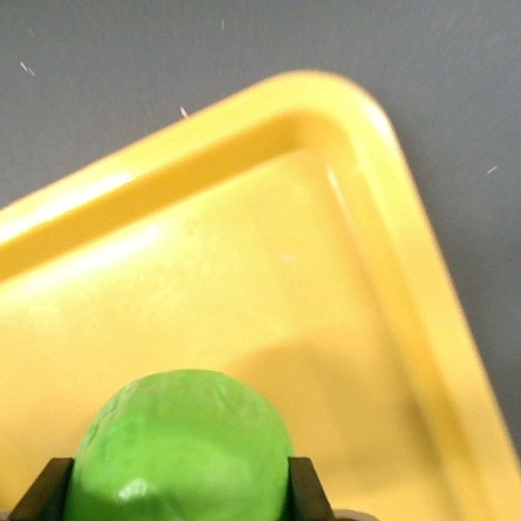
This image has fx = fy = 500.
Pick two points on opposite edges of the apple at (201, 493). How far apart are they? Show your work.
Physical size ≈ 6.1 cm
Edges: (66, 493), (287, 493)
Apparent size = 287 - 66 = 221 px
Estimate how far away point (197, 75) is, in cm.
22.3
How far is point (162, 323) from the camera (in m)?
0.239
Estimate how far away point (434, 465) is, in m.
0.223
